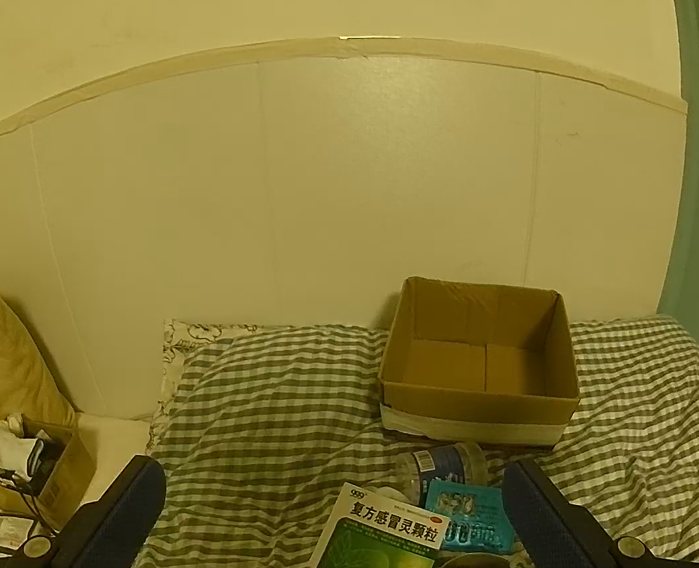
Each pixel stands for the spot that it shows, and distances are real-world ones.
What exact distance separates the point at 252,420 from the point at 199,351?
168 mm

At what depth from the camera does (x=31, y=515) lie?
0.407 metres

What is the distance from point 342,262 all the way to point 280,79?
285 millimetres

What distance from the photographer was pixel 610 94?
0.510 metres

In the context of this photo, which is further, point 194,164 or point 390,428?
point 194,164

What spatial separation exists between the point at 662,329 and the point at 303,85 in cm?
71.9

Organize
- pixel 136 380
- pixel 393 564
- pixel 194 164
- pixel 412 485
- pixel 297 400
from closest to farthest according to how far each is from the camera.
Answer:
pixel 393 564, pixel 412 485, pixel 297 400, pixel 194 164, pixel 136 380

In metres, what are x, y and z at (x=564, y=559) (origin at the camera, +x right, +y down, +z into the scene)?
(0.046, 0.055, 0.062)

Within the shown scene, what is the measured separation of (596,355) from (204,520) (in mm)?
585

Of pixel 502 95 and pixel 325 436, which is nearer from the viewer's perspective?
pixel 325 436

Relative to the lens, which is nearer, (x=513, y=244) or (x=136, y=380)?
(x=513, y=244)

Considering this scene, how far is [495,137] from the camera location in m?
0.545

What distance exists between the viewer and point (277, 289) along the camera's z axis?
0.624 metres

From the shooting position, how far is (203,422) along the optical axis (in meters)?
0.472

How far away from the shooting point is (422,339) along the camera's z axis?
592 mm

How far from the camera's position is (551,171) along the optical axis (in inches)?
22.14

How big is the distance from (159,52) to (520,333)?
26.05 inches

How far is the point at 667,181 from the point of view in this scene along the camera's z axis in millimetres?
559

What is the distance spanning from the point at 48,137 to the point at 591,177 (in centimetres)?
87.3

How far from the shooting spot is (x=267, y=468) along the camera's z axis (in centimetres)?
42.5

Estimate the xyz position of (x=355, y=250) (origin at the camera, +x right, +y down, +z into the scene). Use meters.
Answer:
(0.008, -0.049, 0.607)

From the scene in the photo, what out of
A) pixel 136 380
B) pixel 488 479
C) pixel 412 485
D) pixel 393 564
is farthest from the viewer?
pixel 136 380

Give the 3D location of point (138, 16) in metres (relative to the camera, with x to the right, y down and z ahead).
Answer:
(-0.299, -0.409, 0.449)
